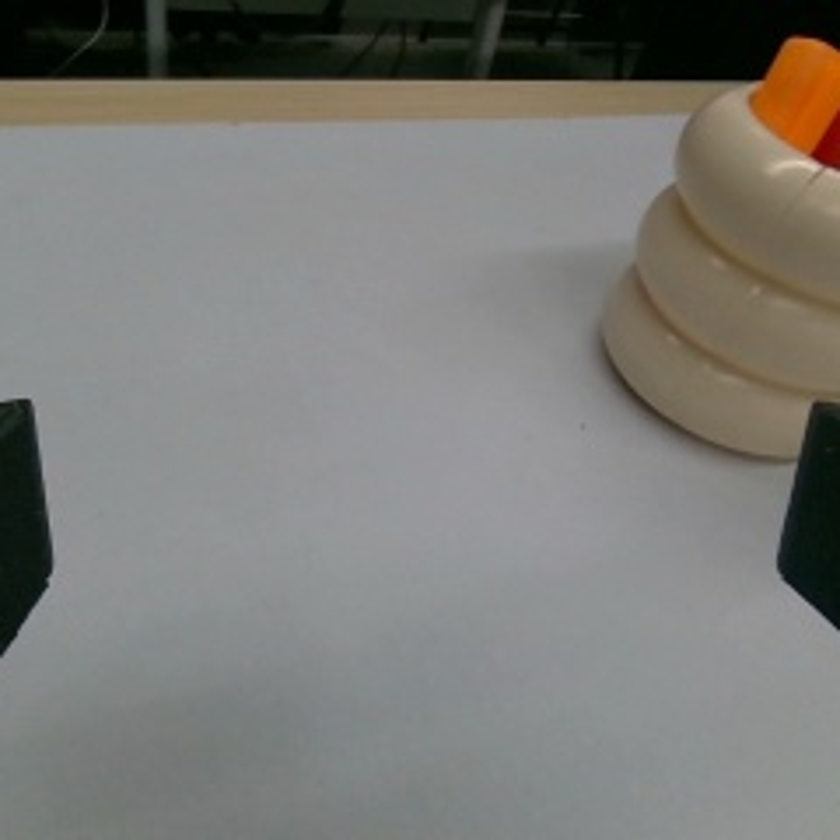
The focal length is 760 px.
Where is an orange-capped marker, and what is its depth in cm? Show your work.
Location: (810, 82)
Edge pixels: (771, 68), (836, 111)
Apparent size = √((836 − 771)² + (111 − 68)²) = 78 px
Physical size ≈ 2.4 cm
Distance from the camera = focal length × physical size ÷ apparent size = 760 × 2.4 ÷ 78 = 23.4 cm
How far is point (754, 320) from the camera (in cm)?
23.3
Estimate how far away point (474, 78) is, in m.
1.809
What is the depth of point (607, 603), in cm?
21.6
